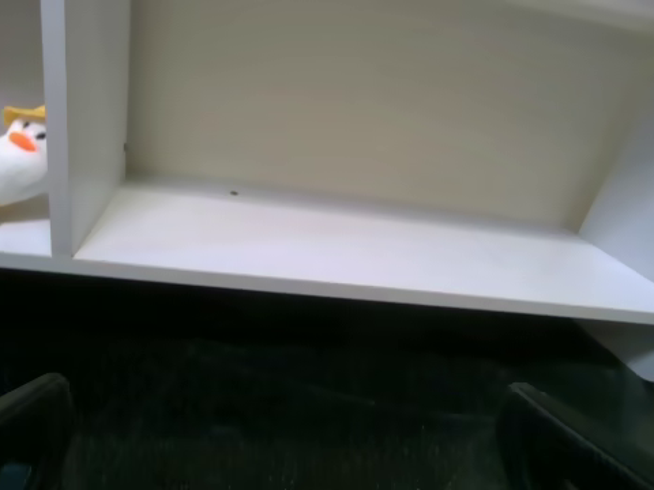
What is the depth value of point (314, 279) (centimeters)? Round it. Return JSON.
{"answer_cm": 33}
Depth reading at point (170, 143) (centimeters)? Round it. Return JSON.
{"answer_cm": 46}
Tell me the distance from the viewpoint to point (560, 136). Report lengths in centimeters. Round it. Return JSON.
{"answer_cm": 53}
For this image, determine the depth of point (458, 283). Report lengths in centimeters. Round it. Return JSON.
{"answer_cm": 38}
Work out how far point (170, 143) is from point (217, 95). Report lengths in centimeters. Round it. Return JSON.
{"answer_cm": 7}
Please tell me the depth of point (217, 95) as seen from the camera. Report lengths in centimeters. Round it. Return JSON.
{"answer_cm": 45}
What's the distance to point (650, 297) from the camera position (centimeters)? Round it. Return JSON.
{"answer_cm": 44}
